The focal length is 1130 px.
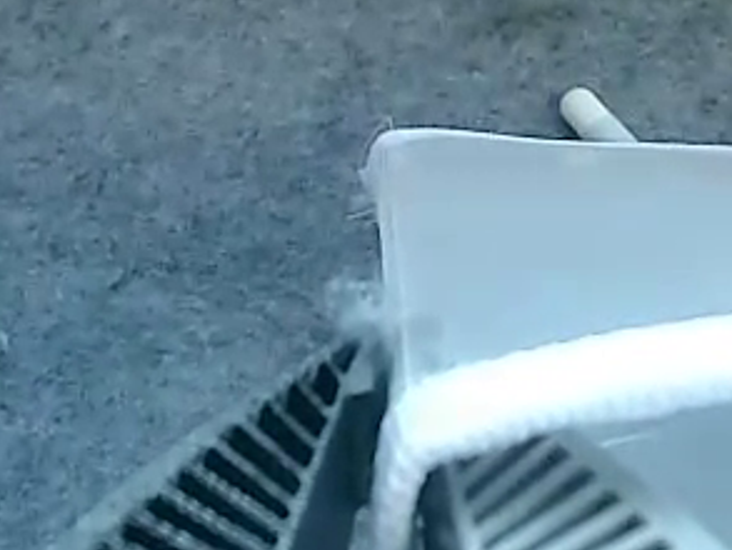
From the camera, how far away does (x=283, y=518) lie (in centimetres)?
10.4

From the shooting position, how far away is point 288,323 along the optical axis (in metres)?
0.315

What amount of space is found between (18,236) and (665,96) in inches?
7.74

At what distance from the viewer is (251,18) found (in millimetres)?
363

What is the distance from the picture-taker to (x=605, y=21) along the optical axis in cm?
34.9

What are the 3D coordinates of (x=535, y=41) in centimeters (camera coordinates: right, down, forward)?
(5.3, -7.3, 34.8)

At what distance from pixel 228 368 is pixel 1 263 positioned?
0.077 metres

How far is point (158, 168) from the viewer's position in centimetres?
34.2

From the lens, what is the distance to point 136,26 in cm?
36.7

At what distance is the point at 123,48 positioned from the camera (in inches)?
14.29

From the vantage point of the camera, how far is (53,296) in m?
0.327

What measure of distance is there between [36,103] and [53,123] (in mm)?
10

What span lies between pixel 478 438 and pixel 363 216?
8.65 inches

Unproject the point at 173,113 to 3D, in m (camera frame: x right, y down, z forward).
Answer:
(-0.059, -0.050, 0.350)

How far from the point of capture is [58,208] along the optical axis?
0.339 m

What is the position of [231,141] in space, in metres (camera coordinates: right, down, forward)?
(-0.041, -0.041, 0.343)

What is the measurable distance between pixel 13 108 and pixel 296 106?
89 mm

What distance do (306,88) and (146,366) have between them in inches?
3.87
